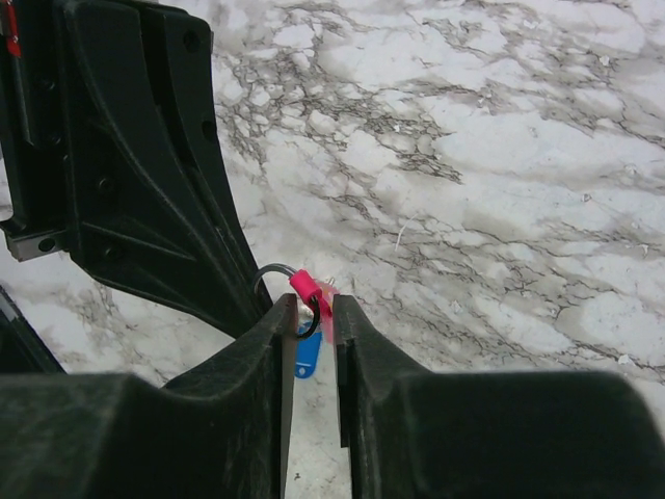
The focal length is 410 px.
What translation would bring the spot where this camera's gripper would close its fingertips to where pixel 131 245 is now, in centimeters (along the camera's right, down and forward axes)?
(-7.5, -2.0, 1.5)

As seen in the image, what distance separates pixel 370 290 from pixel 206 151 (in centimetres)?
23.0

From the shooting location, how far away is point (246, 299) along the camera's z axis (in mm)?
150

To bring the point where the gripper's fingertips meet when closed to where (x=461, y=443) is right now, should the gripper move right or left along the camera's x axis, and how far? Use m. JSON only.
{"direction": "right", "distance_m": 0.016}

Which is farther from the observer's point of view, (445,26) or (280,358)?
(445,26)

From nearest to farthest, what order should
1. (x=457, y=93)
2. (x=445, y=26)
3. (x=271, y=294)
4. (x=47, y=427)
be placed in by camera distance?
(x=47, y=427), (x=271, y=294), (x=457, y=93), (x=445, y=26)

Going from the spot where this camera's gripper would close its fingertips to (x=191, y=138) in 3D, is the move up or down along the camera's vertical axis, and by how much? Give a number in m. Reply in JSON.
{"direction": "up", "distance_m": 0.060}

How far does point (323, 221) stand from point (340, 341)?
11.95 inches

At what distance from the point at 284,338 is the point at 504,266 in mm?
281

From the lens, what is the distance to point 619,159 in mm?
348

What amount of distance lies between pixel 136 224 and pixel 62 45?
63mm

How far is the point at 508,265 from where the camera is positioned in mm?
338

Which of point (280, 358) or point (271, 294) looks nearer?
point (280, 358)

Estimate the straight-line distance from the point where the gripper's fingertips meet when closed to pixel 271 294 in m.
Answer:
0.241

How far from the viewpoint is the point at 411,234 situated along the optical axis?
37.0cm

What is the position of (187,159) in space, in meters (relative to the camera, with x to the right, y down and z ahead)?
(-0.055, -0.034, 0.153)

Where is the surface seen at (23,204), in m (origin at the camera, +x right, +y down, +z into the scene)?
(-0.116, -0.018, 0.151)

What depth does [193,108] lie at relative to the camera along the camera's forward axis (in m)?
0.154

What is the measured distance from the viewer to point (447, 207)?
0.371 meters

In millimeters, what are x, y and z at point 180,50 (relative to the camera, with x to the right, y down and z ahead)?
(-56, -73, 147)

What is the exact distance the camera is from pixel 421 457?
30 mm

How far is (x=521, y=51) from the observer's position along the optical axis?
0.415m

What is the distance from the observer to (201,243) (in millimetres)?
147

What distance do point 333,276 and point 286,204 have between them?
0.094m

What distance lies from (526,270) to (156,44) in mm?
304

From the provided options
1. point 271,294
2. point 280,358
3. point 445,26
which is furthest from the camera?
point 445,26
